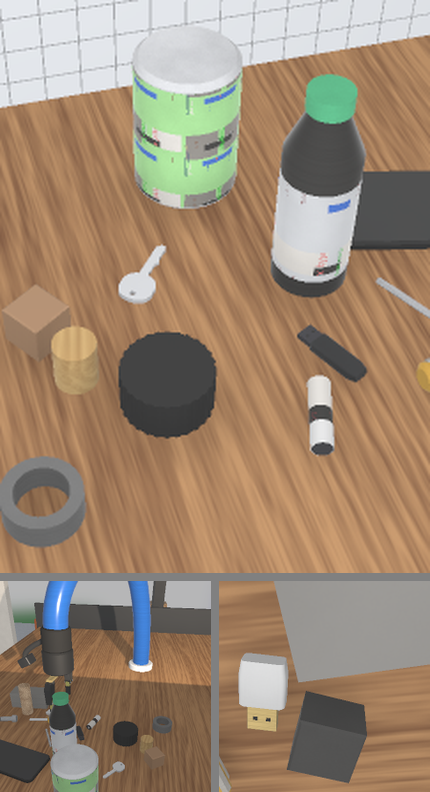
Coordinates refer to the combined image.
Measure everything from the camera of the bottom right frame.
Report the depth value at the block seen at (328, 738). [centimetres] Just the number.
12.4

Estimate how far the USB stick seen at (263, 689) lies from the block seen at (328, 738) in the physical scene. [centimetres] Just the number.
3.1

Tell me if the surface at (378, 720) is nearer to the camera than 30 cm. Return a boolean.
true

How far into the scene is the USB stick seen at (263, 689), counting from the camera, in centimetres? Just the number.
13.3

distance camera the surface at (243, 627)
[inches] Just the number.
5.1

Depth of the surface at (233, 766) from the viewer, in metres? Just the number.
0.164

